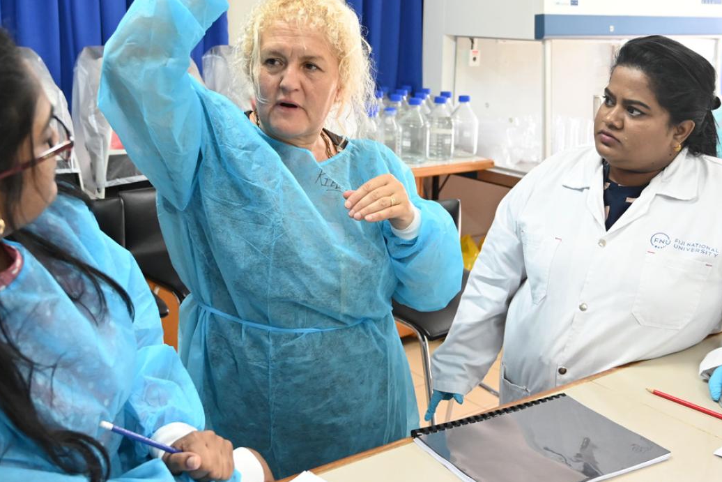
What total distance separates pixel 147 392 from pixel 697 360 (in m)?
1.04

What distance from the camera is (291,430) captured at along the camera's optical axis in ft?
4.90

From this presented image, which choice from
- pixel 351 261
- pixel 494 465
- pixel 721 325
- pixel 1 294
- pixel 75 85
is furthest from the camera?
pixel 75 85

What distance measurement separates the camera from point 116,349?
3.15 ft

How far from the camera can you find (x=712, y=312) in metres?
1.60

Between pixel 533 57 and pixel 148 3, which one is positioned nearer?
pixel 148 3

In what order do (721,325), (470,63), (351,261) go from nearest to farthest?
(351,261)
(721,325)
(470,63)

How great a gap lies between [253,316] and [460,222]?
78.8 inches

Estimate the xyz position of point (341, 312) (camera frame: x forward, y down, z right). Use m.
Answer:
(1.44, 0.13, -0.03)

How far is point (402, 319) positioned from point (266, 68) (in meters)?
1.05

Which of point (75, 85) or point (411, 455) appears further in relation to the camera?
point (75, 85)

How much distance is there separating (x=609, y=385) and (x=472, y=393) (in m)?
1.63

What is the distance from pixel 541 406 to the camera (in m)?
1.33

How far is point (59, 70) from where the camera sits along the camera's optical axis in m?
2.82

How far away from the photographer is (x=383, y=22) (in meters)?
3.75

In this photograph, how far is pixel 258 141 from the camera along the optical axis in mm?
1363

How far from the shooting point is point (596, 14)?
3.48 metres

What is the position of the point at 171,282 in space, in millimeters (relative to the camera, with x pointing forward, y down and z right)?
(2416, 122, -571)

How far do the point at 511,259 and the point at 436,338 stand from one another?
67 cm

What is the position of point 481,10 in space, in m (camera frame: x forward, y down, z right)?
(3.52, -1.02, 0.54)

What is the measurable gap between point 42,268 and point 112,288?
0.37 feet

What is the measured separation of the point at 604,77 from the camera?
4.91m
